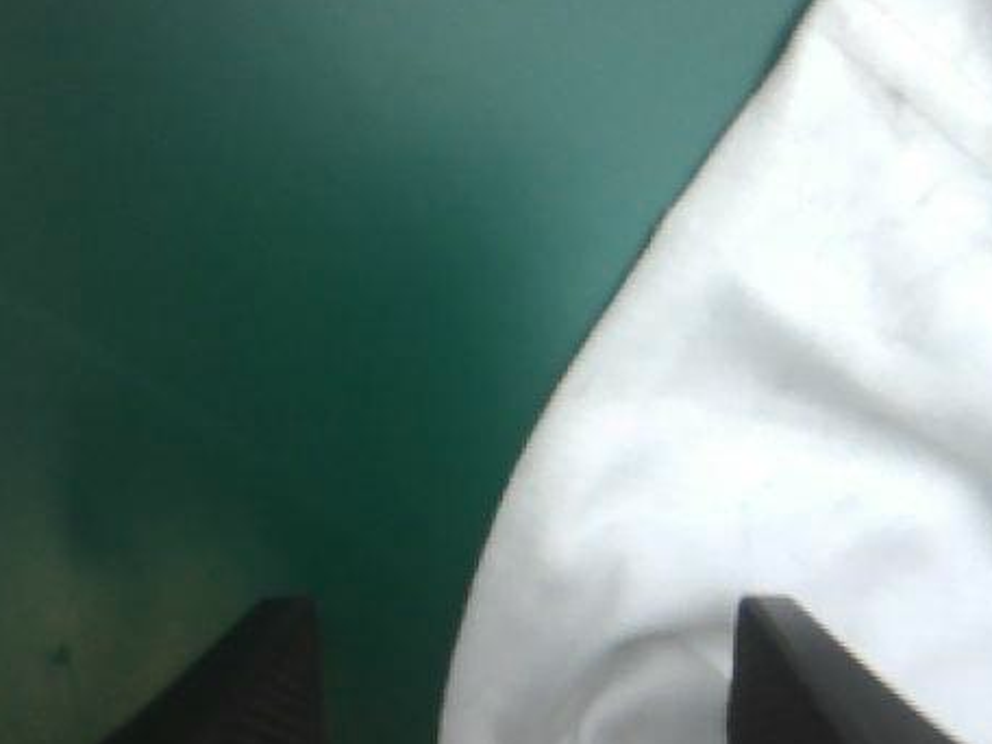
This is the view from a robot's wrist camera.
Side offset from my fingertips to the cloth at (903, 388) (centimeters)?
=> Right: 4.8 cm
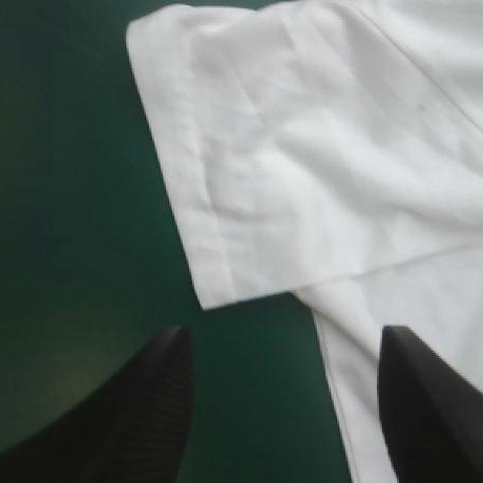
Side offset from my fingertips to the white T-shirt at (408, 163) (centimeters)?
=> Right: 6.6 cm
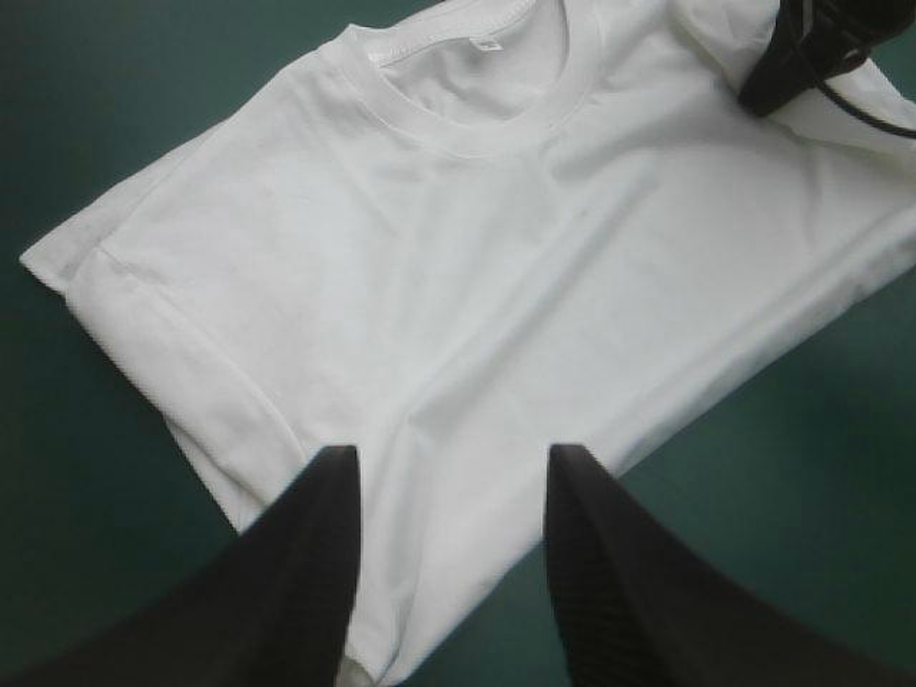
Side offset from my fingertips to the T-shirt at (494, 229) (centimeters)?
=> Right: 2.6 cm
